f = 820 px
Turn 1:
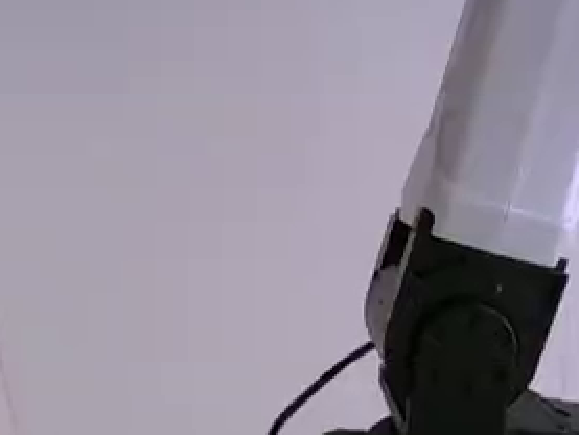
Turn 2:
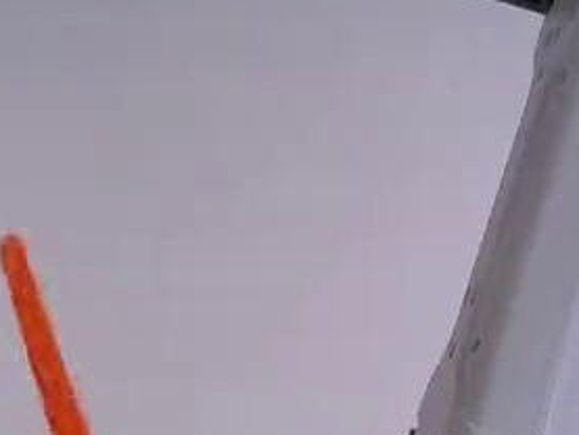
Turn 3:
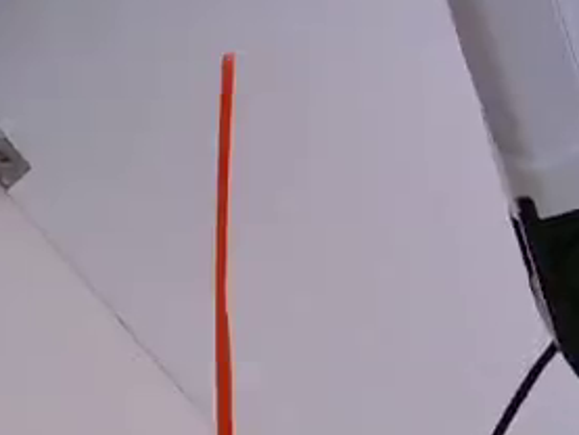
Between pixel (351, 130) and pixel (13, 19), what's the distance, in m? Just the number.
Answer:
0.355
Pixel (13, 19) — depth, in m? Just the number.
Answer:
0.825
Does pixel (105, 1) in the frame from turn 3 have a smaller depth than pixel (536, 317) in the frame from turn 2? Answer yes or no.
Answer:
no
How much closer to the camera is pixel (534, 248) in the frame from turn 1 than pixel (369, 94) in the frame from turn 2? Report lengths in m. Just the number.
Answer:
0.511
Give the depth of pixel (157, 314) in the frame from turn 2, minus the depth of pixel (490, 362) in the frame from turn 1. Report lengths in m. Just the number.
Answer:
0.508
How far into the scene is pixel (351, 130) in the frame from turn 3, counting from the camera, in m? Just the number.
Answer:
0.807
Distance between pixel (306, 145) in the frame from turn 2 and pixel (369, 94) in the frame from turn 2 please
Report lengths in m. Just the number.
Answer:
0.075
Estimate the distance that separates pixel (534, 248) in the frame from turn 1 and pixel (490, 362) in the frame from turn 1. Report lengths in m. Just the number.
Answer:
0.043
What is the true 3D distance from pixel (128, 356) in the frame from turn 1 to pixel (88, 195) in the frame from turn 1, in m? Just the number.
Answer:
0.180
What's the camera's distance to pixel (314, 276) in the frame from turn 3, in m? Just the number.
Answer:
0.834
